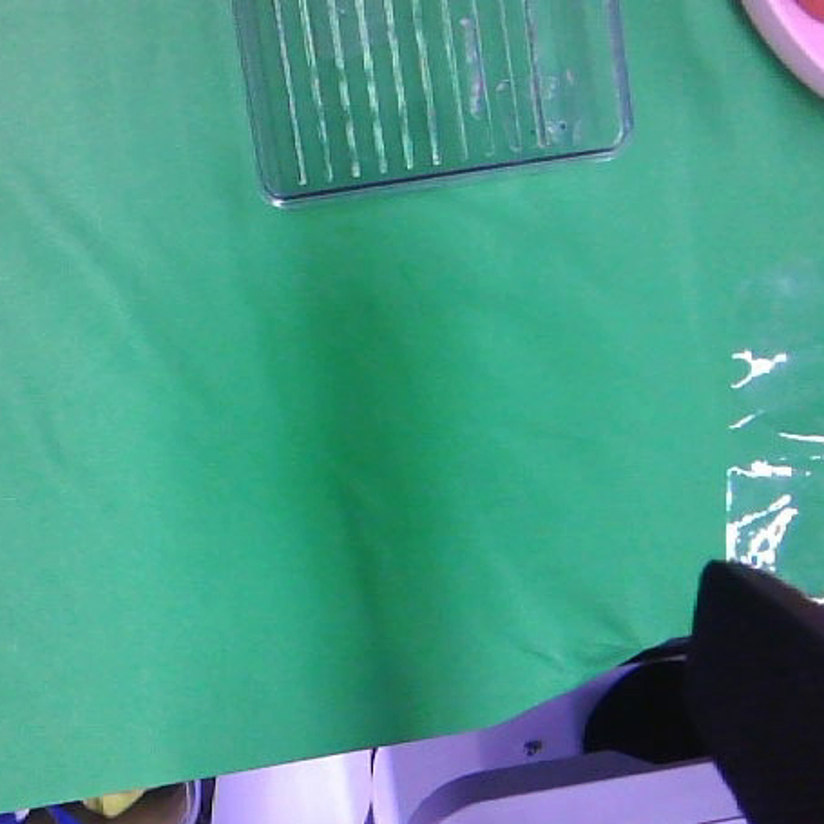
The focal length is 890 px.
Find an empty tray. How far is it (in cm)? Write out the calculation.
Location: (437, 93)
Opposite edges: (246, 104), (623, 53)
Apparent size = sqrt((623 - 246)^2 + (104 - 53)^2) = 380 px
Actual size: about 15.5 cm
Depth = focal length * actual size / apparent size = 890 * 15.5 / 380 = 36.3 cm
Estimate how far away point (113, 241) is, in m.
0.363
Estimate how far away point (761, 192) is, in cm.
37.4
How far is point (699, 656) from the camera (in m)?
0.119
